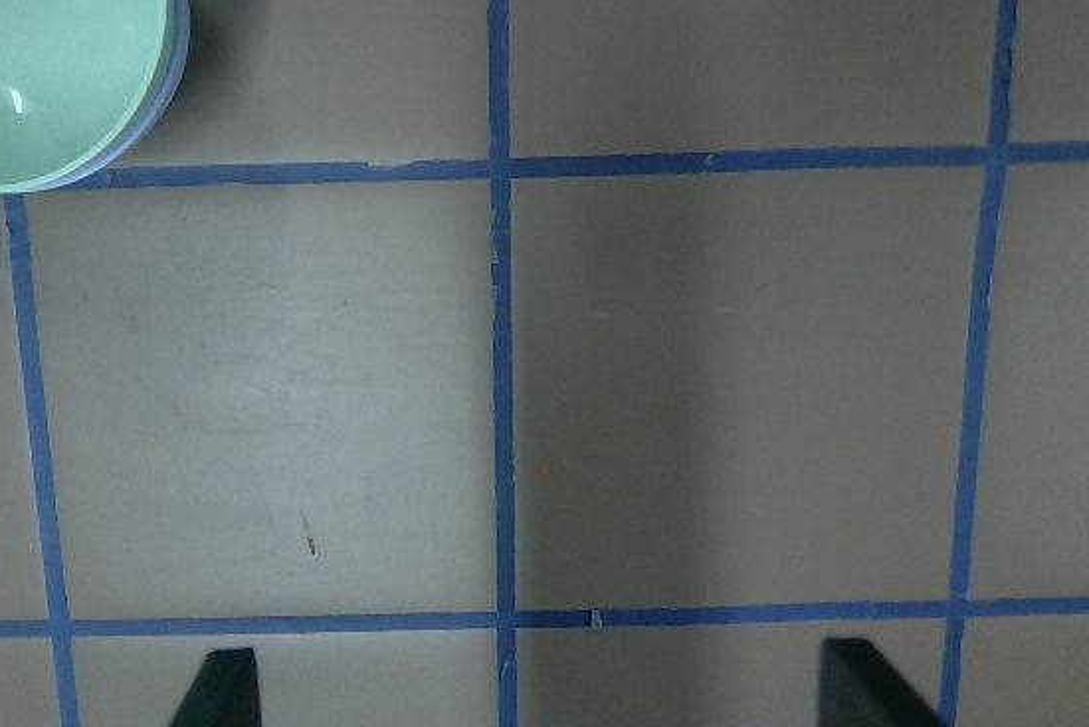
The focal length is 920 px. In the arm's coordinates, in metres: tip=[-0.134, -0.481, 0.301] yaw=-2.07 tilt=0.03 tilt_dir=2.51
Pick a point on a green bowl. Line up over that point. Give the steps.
Green bowl: pixel (0, 38)
Going straight down, the gripper lands at: (491, 361)
Gap right in the image ≈ -0.225 m
Gap up in the image ≈ 0.160 m
Image right, in the arm's axes = (cos(yaw), sin(yaw)) = (cos(-2.07), sin(-2.07)) = (-0.479, -0.878)
Image up, in the arm's axes = (-sin(yaw), cos(yaw)) = (0.878, -0.479)
Move = gap right * image right + gap up * image up = -0.225 * (-0.479, -0.878) + 0.160 * (0.878, -0.479) = (0.248, 0.121) m
Target = tip + move = (-0.134, -0.481) + (0.248, 0.121) = (0.114, -0.360) m
Distance to move = sqrt(0.248^2 + 0.121^2) = 0.276 m
Lined up before moving (within 0.02 m)? 0.276 >= 0.02, so no
